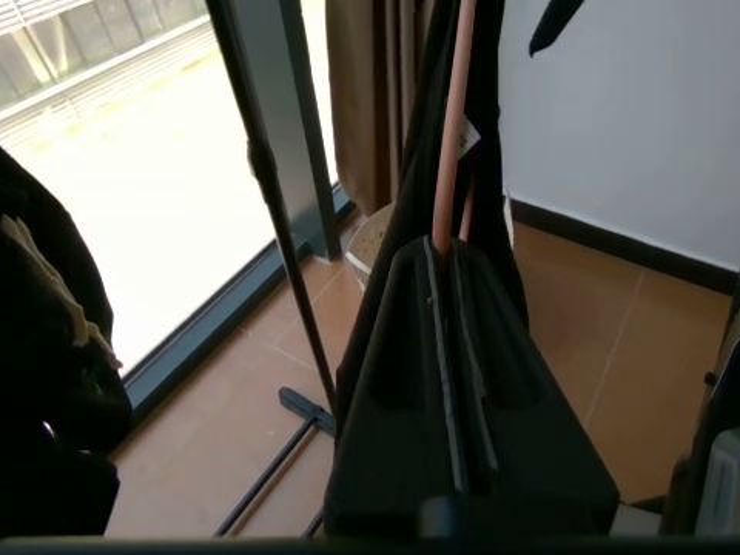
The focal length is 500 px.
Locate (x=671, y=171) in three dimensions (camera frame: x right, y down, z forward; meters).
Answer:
(0.805, -0.283, 1.274)

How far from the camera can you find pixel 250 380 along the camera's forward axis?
138.3cm

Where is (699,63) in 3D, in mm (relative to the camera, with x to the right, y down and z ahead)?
(746, -485, 1072)

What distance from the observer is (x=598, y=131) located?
132.4 cm

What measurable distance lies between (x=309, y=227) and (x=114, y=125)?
2.021 feet

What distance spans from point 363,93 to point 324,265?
0.574m

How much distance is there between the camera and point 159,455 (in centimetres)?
126.5

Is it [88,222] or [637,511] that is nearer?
[637,511]

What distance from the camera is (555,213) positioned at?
1583mm

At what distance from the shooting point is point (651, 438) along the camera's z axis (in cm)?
116.1

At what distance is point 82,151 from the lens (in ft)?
3.816

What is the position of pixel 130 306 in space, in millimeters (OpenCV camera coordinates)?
(-657, 78, 1409)

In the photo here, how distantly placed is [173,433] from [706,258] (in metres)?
1.544

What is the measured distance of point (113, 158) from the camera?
122.2 cm

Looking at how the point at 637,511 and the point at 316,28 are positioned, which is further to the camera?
the point at 316,28

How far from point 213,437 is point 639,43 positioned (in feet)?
4.621

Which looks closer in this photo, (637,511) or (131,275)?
(637,511)

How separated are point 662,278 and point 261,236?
4.240 feet

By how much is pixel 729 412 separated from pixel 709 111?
104.7 cm

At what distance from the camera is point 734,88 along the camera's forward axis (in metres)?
1.061

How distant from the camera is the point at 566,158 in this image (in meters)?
1.439
